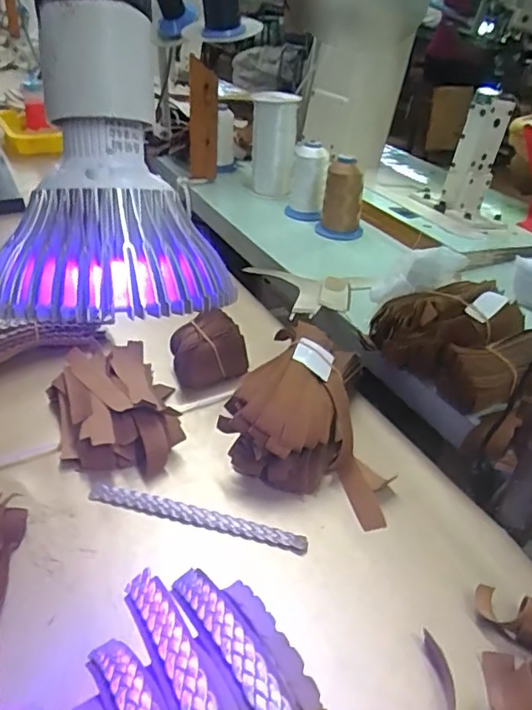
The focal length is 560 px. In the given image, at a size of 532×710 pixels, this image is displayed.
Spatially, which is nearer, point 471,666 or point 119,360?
point 471,666

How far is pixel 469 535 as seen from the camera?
1.390 feet

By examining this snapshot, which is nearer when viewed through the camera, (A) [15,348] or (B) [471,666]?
(B) [471,666]

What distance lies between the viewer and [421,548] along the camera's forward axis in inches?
16.29

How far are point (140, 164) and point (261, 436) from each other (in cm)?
26.9

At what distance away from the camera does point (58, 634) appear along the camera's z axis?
0.351 meters

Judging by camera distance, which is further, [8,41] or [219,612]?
[8,41]

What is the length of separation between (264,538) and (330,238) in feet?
1.585

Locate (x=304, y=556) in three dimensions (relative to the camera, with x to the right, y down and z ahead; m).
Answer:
(0.028, 0.144, 0.403)

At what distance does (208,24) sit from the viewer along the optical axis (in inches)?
35.40

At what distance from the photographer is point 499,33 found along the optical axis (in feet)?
2.216

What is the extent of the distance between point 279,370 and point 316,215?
412 mm

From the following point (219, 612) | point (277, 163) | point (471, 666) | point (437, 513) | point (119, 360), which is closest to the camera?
point (219, 612)

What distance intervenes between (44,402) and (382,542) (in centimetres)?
33.1

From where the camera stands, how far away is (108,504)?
434 millimetres

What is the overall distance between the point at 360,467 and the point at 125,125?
355 mm

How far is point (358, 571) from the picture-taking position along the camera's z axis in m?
0.398

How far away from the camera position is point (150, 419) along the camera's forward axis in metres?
0.474

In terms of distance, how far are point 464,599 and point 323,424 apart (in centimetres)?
15.8

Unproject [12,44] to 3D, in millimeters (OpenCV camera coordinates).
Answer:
(-898, -1100, 2001)

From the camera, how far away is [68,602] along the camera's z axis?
1.207ft

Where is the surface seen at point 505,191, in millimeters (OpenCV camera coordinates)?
(371, -253, 874)

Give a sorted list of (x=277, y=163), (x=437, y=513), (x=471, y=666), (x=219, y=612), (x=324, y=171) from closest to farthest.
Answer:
(x=219, y=612), (x=471, y=666), (x=437, y=513), (x=324, y=171), (x=277, y=163)
